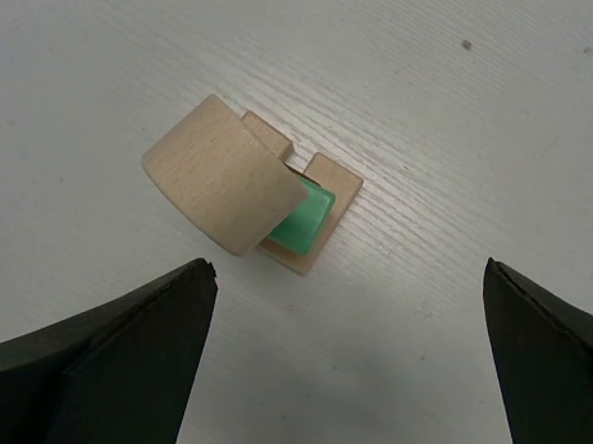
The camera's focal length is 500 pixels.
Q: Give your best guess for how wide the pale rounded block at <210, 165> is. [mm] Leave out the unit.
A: 28
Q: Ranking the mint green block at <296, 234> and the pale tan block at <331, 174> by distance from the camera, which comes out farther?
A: pale tan block
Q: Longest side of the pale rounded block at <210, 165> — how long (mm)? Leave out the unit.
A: 40
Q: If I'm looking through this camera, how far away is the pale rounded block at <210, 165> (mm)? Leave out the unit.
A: 136
